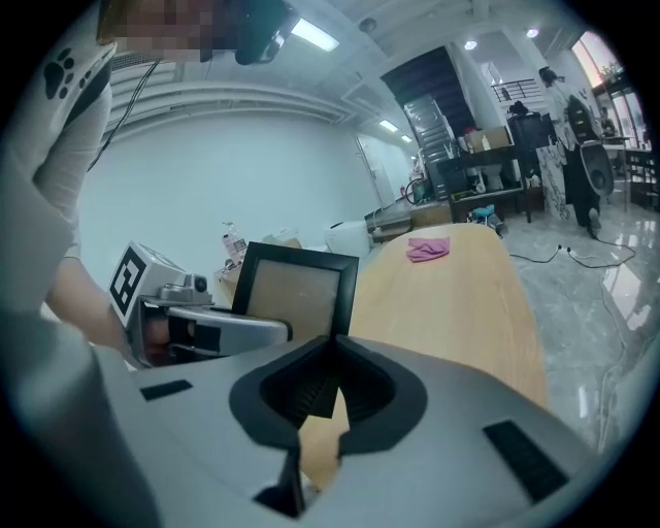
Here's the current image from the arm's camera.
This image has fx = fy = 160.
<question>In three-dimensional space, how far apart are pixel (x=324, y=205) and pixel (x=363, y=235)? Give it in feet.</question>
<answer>approximately 2.8 ft</answer>
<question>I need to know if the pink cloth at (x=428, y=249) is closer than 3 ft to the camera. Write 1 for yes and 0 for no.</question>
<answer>1</answer>
